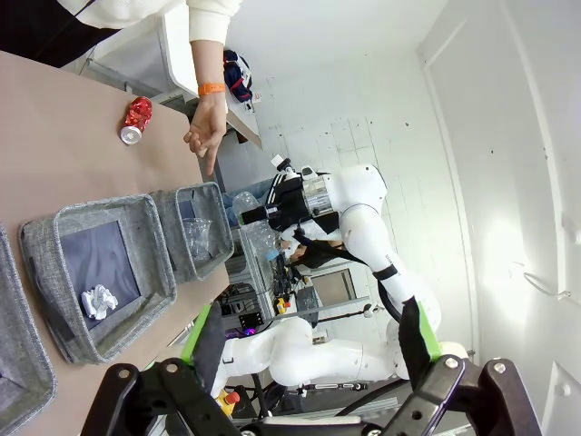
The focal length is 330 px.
How far do you reckon the point at [559, 248] is from the point at [476, 262]?
(a) 165 centimetres
(b) 310 centimetres
(c) 1090 centimetres
(d) 581 centimetres

a

The point at [71, 373] is how far from the camera?
(a) 38 centimetres
(b) 27 centimetres

a

Estimate the camera's range to the point at [418, 34].
(a) 137 centimetres
(b) 275 centimetres
(c) 552 centimetres

b

